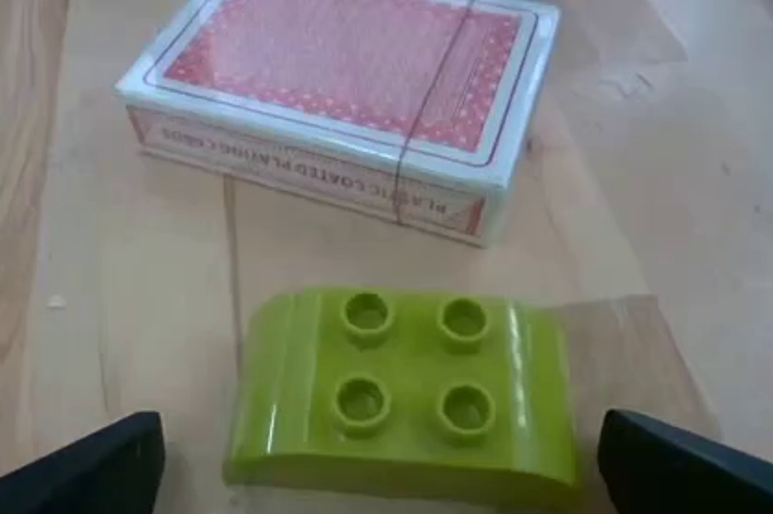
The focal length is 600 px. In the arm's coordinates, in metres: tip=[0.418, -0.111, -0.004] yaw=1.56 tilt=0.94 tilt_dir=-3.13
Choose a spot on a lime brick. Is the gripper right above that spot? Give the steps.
Lime brick: at (400, 391)
Spot straight below the gripper: (392, 440)
Gap right in the image ≈ 0.001 m
Gap up in the image ≈ 0.002 m
Image right, in the arm's axes = (cos(yaw), sin(yaw)) = (cos(1.56), sin(1.56)) = (0.011, 1.000)
Image up, in the arm's axes = (-sin(yaw), cos(yaw)) = (-1.000, 0.011)
Move = gap right * image right + gap up * image up = 0.001 * (0.011, 1.000) + 0.002 * (-1.000, 0.011) = (-0.002, 0.001) m
Target = tip + move = (0.418, -0.111) + (-0.002, 0.001) = (0.416, -0.110) m
Distance to move = sqrt((-0.002)^2 + 0.001^2) = 0.002 m
Lined up (within 0.02 m)? 0.002 < 0.02, so yes
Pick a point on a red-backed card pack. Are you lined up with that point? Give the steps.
Red-backed card pack: at (343, 106)
Spot straight below the gripper: (392, 440)
Gap right in the image ≈ -0.008 m
Gap up in the image ≈ 0.073 m
Image right, in the arm's axes = (cos(yaw), sin(yaw)) = (cos(1.56), sin(1.56)) = (0.011, 1.000)
Image up, in the arm's axes = (-sin(yaw), cos(yaw)) = (-1.000, 0.011)
Move = gap right * image right + gap up * image up = -0.008 * (0.011, 1.000) + 0.073 * (-1.000, 0.011) = (-0.073, -0.007) m
Target = tip + move = (0.418, -0.111) + (-0.073, -0.007) = (0.345, -0.118) m
Distance to move = sqrt((-0.073)^2 + (-0.007)^2) = 0.073 m
Lined up (within 0.02 m)? 0.073 >= 0.02, so no
